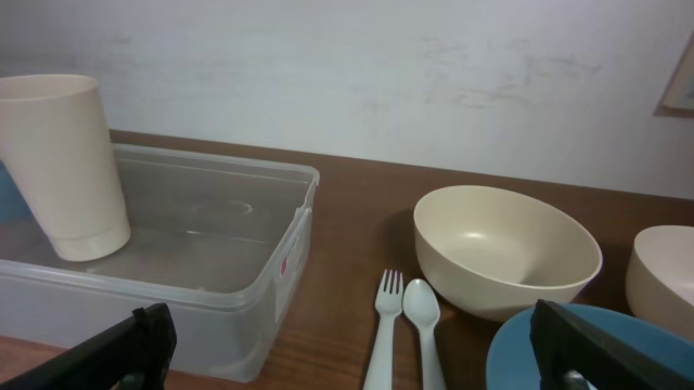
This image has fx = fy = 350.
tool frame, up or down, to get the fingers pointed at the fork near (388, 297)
Down.

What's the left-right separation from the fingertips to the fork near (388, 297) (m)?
0.041 metres to the right.

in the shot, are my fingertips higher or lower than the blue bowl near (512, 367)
Higher.

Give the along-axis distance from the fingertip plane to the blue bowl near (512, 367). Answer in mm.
88 millimetres.

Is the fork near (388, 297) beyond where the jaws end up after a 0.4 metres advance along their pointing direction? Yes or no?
No.

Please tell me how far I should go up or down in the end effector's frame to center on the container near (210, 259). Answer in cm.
14.8 centimetres down.

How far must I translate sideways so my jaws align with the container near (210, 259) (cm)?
14.3 centimetres to the left.

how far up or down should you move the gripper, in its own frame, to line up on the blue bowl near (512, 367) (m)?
0.126 metres down.

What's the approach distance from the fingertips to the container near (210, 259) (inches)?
9.4 inches.

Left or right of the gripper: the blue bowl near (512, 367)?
Right.

